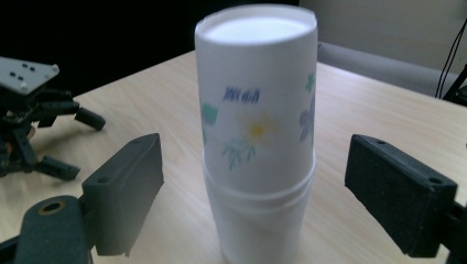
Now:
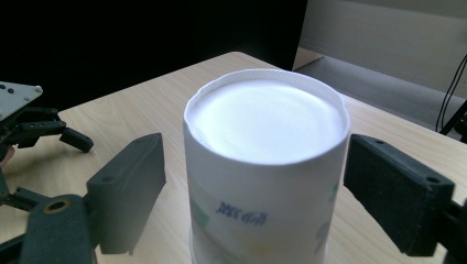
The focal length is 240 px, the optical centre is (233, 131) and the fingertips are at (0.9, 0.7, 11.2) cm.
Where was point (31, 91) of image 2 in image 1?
[49, 70]
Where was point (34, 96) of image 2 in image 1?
[52, 74]
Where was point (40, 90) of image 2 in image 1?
[57, 69]
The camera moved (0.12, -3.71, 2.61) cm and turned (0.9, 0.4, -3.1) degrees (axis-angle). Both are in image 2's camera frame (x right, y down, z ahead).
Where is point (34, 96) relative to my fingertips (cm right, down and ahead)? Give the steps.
In image 1: (52, 74)
Lens distortion: small
Without the rotation = (52, 74) rotated by (-0.9, -0.4, 3.1) degrees = (53, 68)
Parallax in y = 68 − 96 = -28 px
Pixels from centre = 68 − 131 = -63 px
Depth = (focal length × move down − pixels from centre × move ahead) / parallax = (240 × (-3.71) − (-63) × 2.61) / (-28) = (-890.4 − (-164.43)) / (-28) = -725.97 / (-28) = 25.9 cm
Right of the camera ≈ -21.6 cm
Down from the camera ≈ -3.9 cm
From the fingertips = (right, down, depth) − fingertips = (-21.6, -3.9, 25.9) − (0.9, 0.7, 11.2) = (-22.5, -4.6, 14.7) cm
Between the fingers? no
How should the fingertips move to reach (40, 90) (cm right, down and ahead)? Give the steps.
In image 1: (57, 69)
Lens distortion: small
Without the rotation = (57, 69) rotated by (-0.9, -0.4, 3.1) degrees = (59, 63)
Parallax in y = 63 − 90 = -27 px
Pixels from centre = 63 − 131 = -68 px
Depth = (focal length × move down − pixels from centre × move ahead) / parallax = (240 × (-3.71) − (-68) × 2.61) / (-27) = (-890.4 − (-177.48)) / (-27) = -712.92 / (-27) = 26.4 cm
Right of the camera ≈ -21.4 cm
Down from the camera ≈ -4.6 cm
From the fingertips = (right, down, depth) − fingertips = (-21.4, -4.6, 26.4) − (0.9, 0.7, 11.2) = (-22.3, -5.3, 15.2) cm
Between the fingers? no
